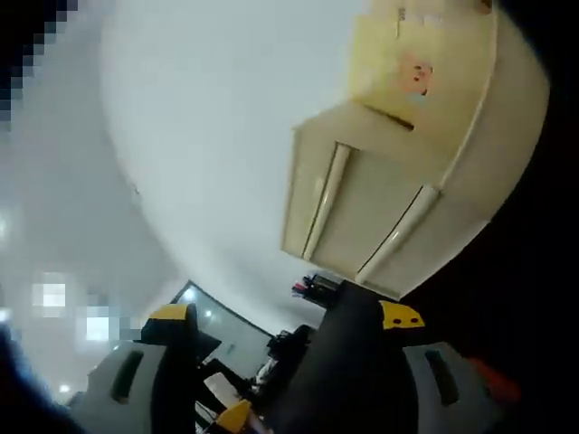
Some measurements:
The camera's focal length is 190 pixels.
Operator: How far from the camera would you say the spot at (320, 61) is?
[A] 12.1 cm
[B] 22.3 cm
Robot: B
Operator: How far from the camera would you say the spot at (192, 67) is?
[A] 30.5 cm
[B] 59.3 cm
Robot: A
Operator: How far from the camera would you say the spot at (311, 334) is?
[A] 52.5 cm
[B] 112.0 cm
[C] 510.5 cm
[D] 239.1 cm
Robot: B
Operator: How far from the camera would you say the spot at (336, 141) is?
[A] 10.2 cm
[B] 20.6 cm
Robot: A
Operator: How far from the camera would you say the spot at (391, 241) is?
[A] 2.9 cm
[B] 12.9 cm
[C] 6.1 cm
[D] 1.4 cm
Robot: B
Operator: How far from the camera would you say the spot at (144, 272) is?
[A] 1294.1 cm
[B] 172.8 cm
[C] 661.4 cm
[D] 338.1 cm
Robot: B
